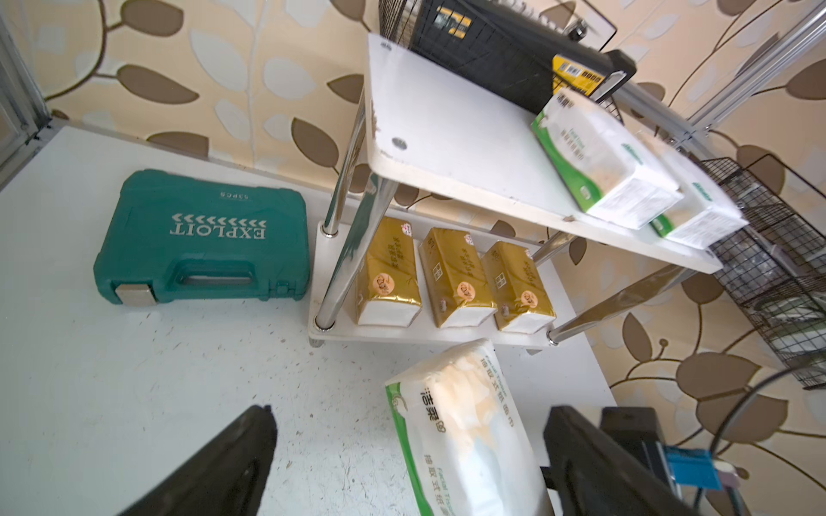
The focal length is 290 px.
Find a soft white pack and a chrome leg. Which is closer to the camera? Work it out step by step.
Soft white pack: at (466, 446), depth ≈ 18.2 cm
Chrome leg: at (380, 190), depth ≈ 22.4 cm
Compare the depths: 18.2 < 22.4
Answer: soft white pack
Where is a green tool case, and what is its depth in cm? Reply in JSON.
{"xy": [199, 239], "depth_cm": 40.4}
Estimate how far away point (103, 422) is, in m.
0.310
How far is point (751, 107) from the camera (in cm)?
57.9
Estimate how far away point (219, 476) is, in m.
0.070
